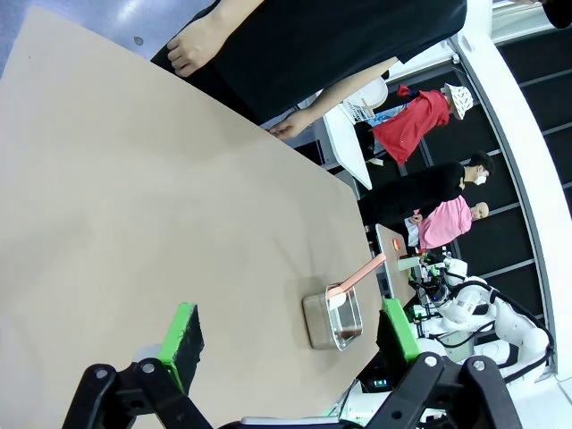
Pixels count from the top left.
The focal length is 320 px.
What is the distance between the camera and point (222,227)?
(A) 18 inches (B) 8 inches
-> A
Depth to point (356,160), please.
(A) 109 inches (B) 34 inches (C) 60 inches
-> C
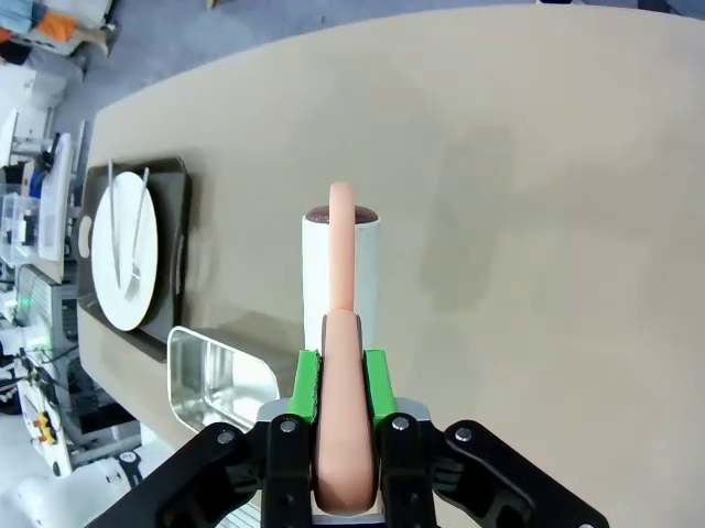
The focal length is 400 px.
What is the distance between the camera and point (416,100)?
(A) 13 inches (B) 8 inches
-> A
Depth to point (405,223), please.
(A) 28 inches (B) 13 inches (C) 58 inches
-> B
